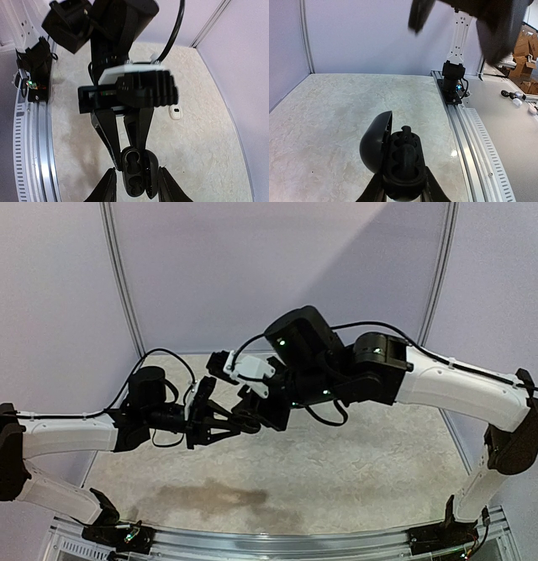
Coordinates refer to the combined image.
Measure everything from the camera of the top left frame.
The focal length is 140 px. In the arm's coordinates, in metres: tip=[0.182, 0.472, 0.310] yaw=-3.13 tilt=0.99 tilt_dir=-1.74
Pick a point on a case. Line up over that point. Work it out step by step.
Case: at (135, 174)
Going straight down, the gripper lands at: (121, 175)
Error right in the image: about 0.015 m
Error up in the image: about 0.001 m
Image right, in the arm's axes = (cos(yaw), sin(yaw)) = (cos(-3.13), sin(-3.13)) = (-1.000, -0.012)
Image up, in the arm's axes = (-sin(yaw), cos(yaw)) = (0.012, -1.000)
Move = error right * image right + error up * image up = 0.015 * (-1.000, -0.012) + 0.001 * (0.012, -1.000) = (-0.015, -0.001) m
Target = tip + move = (0.182, 0.472) + (-0.015, -0.001) = (0.167, 0.471) m
Distance to move = sqrt((-0.015)^2 + (-0.001)^2) = 0.015 m
Already lined up (within 0.02 m)? 0.015 < 0.02, so yes
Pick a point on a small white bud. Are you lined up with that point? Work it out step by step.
Small white bud: at (175, 112)
Going straight down, the gripper lands at: (121, 175)
Error right in the image: about 0.209 m
Error up in the image: about 0.194 m
Image right, in the arm's axes = (cos(yaw), sin(yaw)) = (cos(-3.13), sin(-3.13)) = (-1.000, -0.012)
Image up, in the arm's axes = (-sin(yaw), cos(yaw)) = (0.012, -1.000)
Move = error right * image right + error up * image up = 0.209 * (-1.000, -0.012) + 0.194 * (0.012, -1.000) = (-0.207, -0.197) m
Target = tip + move = (0.182, 0.472) + (-0.207, -0.197) = (-0.025, 0.275) m
Distance to move = sqrt((-0.207)^2 + (-0.197)^2) = 0.286 m
Lined up (within 0.02 m)? 0.286 >= 0.02, so no
